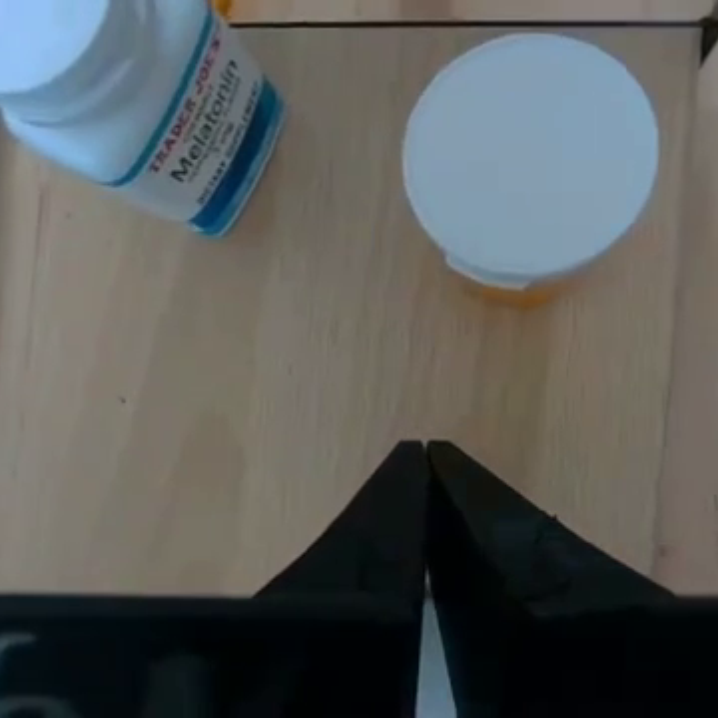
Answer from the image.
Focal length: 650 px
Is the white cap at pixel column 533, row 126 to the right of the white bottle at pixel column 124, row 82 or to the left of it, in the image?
Right.
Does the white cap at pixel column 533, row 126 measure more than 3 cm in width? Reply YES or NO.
YES.
